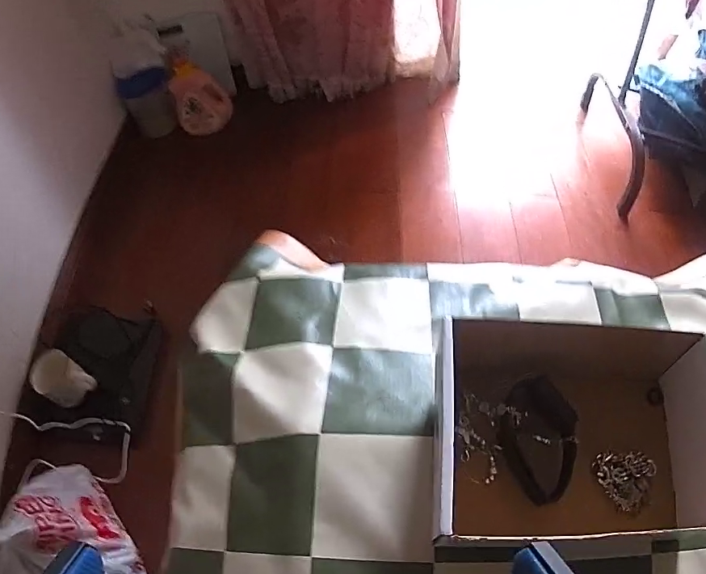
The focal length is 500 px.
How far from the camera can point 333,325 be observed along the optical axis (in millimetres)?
391

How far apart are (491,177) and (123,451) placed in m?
0.975

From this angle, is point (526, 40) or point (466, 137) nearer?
point (466, 137)

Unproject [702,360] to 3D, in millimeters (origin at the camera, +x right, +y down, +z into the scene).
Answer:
(223, 32, 256)

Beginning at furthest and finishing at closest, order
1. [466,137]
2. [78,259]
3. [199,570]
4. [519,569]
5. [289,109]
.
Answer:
[289,109], [466,137], [78,259], [199,570], [519,569]

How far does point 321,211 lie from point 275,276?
659 millimetres

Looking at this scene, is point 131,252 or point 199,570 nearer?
point 199,570

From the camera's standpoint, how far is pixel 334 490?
0.287 m

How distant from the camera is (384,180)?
3.674 ft

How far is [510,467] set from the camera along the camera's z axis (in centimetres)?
28.1

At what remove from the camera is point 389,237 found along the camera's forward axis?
1024 millimetres

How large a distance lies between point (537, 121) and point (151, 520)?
1304 millimetres

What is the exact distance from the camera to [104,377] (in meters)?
0.862

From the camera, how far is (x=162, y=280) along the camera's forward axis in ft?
3.307

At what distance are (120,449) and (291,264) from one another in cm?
56.5

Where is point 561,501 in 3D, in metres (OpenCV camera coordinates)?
(0.135, 0.126, 0.270)

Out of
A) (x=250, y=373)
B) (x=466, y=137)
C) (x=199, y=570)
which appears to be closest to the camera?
(x=199, y=570)

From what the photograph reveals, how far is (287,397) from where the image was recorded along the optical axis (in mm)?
339

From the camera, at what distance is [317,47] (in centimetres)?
118.4

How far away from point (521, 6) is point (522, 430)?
1934mm

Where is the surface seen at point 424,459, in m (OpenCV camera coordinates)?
(0.046, 0.106, 0.295)

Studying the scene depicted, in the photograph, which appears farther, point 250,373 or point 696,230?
point 696,230

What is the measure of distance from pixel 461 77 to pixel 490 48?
0.235 metres
